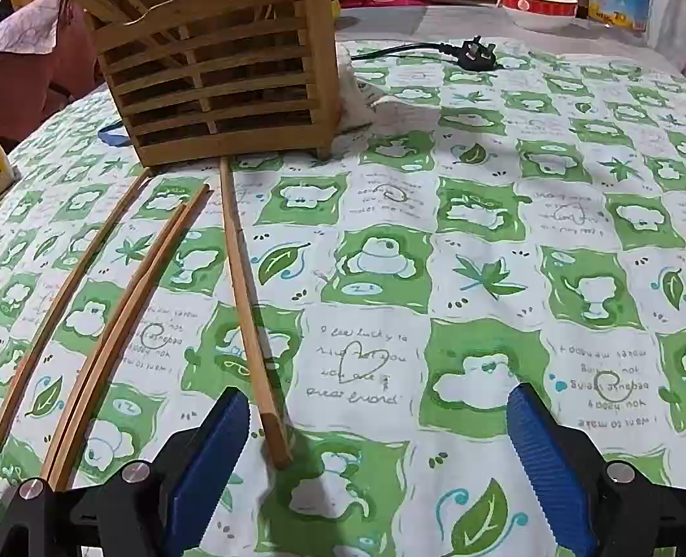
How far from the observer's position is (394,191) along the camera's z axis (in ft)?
0.66

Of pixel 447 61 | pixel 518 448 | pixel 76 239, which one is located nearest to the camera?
pixel 518 448

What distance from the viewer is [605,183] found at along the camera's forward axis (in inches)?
7.39

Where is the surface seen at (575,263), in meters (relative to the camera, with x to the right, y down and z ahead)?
(0.101, -0.007, 0.154)

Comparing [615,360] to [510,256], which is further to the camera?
[510,256]

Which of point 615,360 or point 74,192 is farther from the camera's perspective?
point 74,192

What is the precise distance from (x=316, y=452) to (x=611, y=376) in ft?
0.35

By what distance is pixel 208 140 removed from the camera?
240 mm

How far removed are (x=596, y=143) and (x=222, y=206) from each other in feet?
0.79

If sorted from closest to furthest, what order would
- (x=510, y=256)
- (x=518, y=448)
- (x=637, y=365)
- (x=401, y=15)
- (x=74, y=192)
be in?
1. (x=518, y=448)
2. (x=637, y=365)
3. (x=510, y=256)
4. (x=74, y=192)
5. (x=401, y=15)

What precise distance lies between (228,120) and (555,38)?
0.48m

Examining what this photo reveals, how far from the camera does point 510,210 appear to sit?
18.1 cm

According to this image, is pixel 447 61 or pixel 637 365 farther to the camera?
pixel 447 61

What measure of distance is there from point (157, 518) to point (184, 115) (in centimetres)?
23.3

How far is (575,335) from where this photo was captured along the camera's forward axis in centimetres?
13.0

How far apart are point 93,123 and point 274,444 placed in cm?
45.6

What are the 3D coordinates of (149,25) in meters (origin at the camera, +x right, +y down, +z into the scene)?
(-0.117, -0.147, 0.180)

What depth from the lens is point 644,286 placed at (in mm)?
139

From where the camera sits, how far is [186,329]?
0.16 metres

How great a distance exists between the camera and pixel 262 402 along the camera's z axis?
130 millimetres

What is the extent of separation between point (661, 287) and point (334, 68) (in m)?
0.24

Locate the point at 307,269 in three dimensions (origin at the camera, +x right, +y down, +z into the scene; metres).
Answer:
(-0.015, -0.004, 0.174)

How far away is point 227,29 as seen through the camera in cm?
18.3
